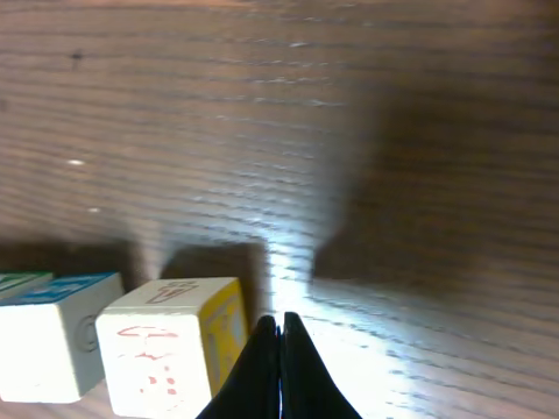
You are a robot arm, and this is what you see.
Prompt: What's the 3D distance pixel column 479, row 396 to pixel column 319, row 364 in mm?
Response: 66 mm

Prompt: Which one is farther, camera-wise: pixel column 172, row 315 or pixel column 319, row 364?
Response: Pixel column 172, row 315

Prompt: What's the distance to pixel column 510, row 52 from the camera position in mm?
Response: 92 mm

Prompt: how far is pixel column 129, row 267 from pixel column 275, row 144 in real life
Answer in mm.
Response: 67 mm

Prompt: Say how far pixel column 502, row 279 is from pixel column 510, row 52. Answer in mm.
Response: 57 mm

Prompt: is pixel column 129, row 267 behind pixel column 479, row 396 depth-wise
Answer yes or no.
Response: Yes

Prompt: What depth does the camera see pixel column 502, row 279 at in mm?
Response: 100 mm

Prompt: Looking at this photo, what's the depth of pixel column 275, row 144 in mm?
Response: 111 mm

